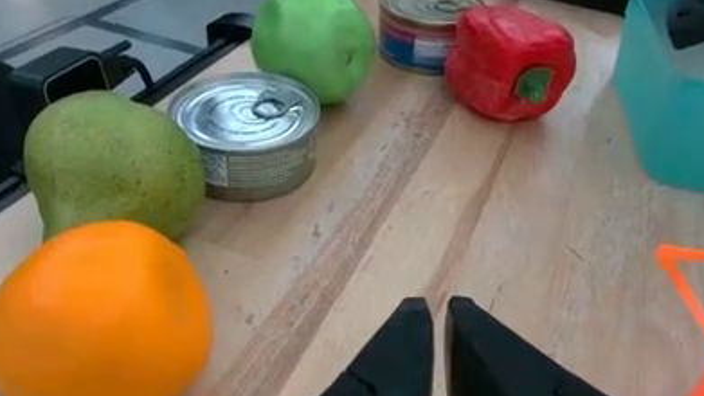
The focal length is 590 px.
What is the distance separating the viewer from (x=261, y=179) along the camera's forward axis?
1.060ft

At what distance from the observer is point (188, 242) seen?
0.30 m

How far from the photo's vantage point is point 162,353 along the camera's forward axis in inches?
7.70

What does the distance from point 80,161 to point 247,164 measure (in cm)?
8.6

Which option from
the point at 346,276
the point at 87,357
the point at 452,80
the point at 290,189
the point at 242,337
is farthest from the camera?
the point at 452,80

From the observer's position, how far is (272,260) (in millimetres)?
296

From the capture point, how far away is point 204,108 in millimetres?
339

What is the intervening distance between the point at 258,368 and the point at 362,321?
0.05 m

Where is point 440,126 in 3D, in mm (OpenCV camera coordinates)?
(61, -49, 403)

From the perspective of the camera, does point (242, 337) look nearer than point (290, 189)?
Yes

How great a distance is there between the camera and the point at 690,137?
34.3 cm

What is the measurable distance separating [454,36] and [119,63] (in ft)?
0.77

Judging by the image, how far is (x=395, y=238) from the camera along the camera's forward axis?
314mm

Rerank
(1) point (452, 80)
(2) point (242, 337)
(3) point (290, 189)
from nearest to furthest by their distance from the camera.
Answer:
(2) point (242, 337)
(3) point (290, 189)
(1) point (452, 80)

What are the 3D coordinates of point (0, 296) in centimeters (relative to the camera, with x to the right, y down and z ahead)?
(-11.6, 3.3, 19.5)

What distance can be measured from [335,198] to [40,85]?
169 millimetres

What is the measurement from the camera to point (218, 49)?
0.47 metres

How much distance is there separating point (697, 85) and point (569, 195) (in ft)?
0.31

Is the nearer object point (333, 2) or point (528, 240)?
point (528, 240)

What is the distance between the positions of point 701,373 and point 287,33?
294 mm

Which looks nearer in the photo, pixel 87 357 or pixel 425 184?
pixel 87 357

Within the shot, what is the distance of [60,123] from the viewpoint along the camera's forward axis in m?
0.26

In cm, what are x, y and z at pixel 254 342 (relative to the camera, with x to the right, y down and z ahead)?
(-4.3, 6.4, 25.6)
